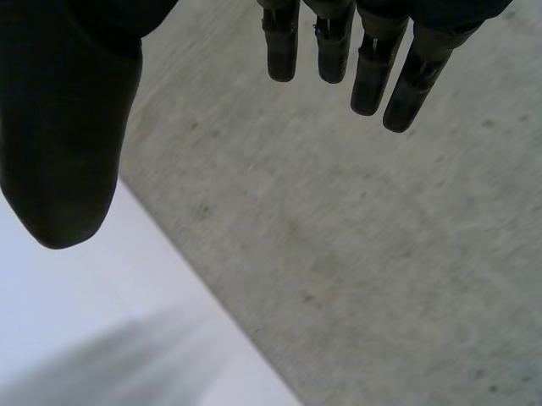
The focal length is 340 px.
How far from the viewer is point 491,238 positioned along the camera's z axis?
1.398ft

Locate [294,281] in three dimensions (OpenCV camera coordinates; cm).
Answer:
(3.8, 11.6, 48.0)

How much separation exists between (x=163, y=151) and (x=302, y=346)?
1.201 feet

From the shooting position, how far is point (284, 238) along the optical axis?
1.597 ft

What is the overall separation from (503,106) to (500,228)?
0.161 m

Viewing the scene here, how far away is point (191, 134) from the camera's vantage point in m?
0.530

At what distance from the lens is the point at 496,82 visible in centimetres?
43.7

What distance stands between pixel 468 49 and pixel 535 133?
14.0cm

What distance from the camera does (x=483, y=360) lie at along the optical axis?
0.419m

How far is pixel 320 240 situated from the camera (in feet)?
1.558

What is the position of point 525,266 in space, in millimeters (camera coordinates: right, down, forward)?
(324, 83, 415)

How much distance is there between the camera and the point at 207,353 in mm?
403

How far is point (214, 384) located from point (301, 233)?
22.2 centimetres

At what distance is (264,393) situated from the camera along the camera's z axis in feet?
1.388

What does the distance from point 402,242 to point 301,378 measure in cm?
23.8

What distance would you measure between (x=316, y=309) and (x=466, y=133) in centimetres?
31.5

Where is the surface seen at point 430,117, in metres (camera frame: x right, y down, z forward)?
(0.222, -0.112, 0.452)

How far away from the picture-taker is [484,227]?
0.429 meters
